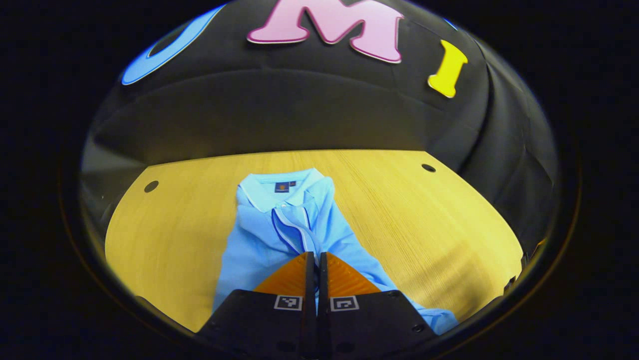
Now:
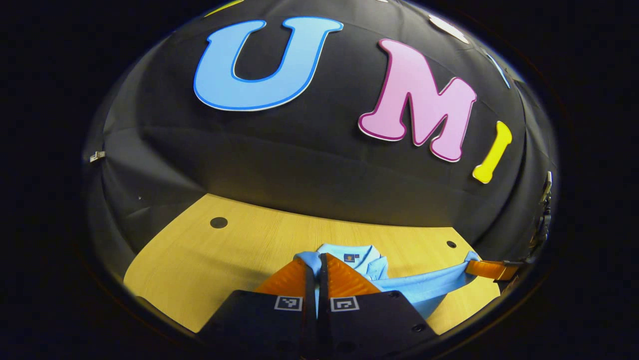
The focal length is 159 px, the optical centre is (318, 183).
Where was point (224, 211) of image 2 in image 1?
[161, 176]
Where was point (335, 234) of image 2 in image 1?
[269, 165]
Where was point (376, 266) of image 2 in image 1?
[315, 192]
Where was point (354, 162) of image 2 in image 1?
[256, 74]
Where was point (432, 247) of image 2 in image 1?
[403, 171]
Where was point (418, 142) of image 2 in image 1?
[331, 40]
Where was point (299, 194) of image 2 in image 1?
[215, 130]
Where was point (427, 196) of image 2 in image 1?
[373, 103]
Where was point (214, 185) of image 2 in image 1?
[148, 154]
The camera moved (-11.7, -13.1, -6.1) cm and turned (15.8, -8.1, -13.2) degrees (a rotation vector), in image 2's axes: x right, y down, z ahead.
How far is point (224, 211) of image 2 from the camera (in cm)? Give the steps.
Match in image 1: (161, 176)
Lens distortion: too large to triangulate
Estimated depth ≈ 43.1 cm
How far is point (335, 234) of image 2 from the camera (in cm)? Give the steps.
Match in image 1: (269, 165)
Lens distortion: too large to triangulate
Estimated depth ≈ 44.6 cm
